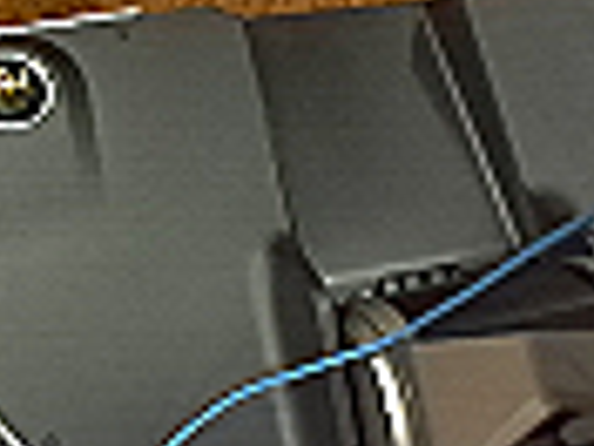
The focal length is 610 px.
### Please report the distance between the lens and point (x=57, y=354). [mm]
379

### Identify whichever of point (x=502, y=3) and point (x=388, y=368) lies farther from the camera.
point (x=502, y=3)

### Work out how far point (x=388, y=266) is from the camera's viewpoint. [mm]
475

